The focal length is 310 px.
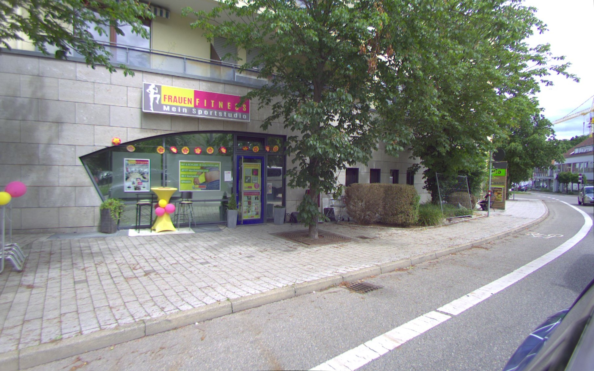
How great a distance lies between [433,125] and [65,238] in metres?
11.3

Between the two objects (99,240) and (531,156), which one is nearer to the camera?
(99,240)

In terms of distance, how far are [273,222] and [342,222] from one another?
2375mm

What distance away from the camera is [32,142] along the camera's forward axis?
740 cm

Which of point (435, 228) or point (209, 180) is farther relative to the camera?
point (435, 228)

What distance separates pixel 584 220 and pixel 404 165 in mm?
7981

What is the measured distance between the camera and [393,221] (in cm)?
1045

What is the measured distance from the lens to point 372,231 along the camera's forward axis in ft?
30.9

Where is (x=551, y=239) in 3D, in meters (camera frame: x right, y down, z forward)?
(7.47, 1.59, 8.87)

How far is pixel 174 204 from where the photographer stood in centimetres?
831

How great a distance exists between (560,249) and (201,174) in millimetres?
9514

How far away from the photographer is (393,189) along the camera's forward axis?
10412 mm

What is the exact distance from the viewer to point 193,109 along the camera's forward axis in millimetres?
8712

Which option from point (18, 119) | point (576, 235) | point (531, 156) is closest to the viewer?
point (18, 119)

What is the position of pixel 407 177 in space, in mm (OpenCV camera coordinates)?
(5654, -206, 15106)

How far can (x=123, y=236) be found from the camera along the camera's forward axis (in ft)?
24.4

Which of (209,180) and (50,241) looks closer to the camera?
(50,241)

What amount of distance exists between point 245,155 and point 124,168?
3.45 m

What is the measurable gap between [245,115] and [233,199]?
2499 millimetres

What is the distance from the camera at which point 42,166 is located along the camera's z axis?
295 inches

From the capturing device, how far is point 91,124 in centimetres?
784

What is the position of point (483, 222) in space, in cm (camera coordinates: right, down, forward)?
(748, 155, 1209)

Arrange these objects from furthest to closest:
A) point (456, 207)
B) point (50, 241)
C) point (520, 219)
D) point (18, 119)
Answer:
point (456, 207)
point (520, 219)
point (18, 119)
point (50, 241)
